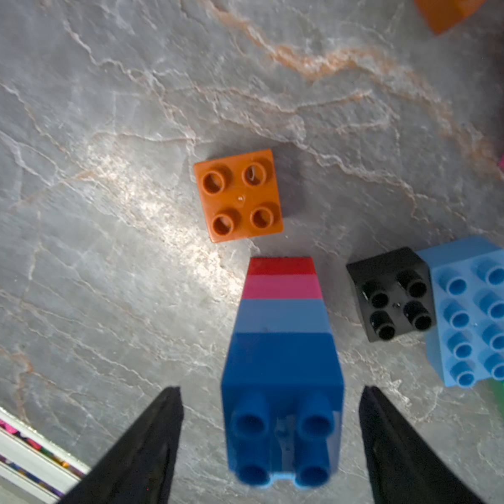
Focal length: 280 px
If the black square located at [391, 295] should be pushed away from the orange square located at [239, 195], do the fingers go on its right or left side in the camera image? Left
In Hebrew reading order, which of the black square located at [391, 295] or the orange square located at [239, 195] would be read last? The orange square
